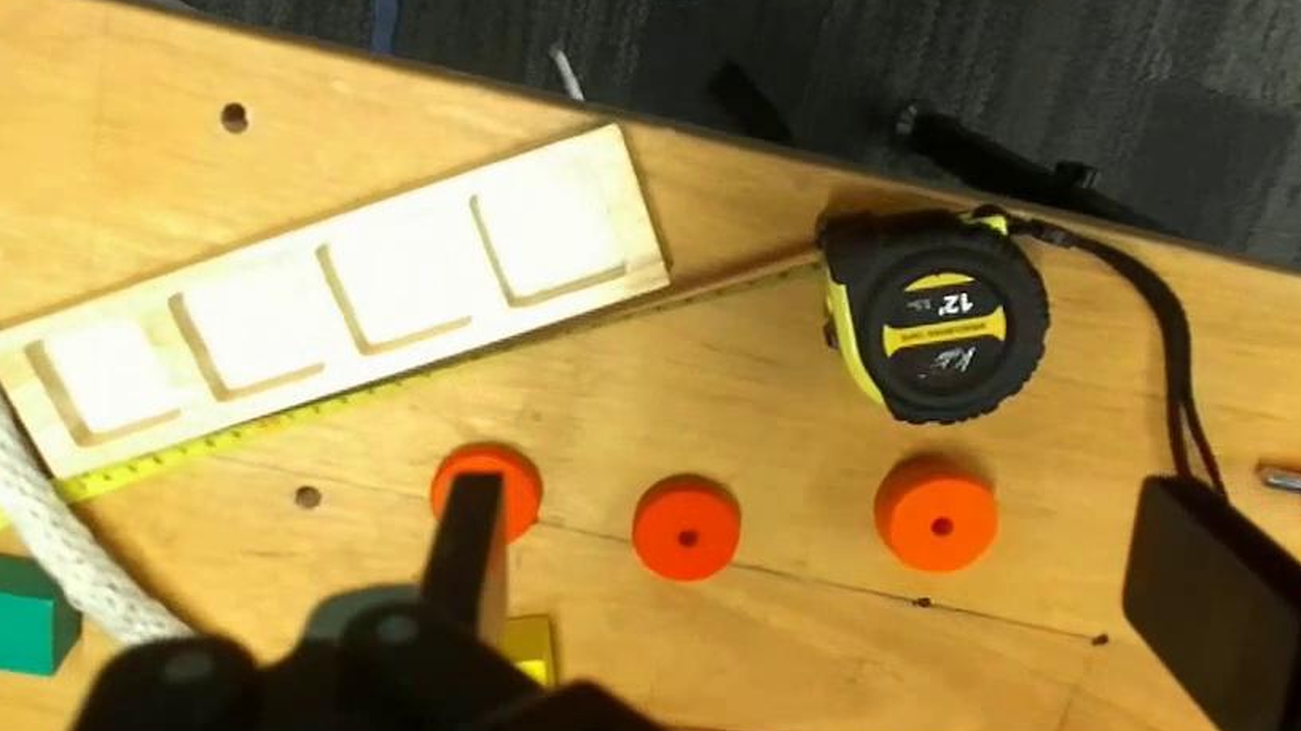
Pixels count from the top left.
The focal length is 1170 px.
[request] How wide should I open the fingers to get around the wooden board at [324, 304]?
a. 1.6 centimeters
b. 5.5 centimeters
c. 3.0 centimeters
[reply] b. 5.5 centimeters
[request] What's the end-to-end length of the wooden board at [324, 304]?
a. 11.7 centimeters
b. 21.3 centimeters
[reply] b. 21.3 centimeters
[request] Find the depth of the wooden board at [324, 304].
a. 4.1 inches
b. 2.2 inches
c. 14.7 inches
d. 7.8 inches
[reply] c. 14.7 inches
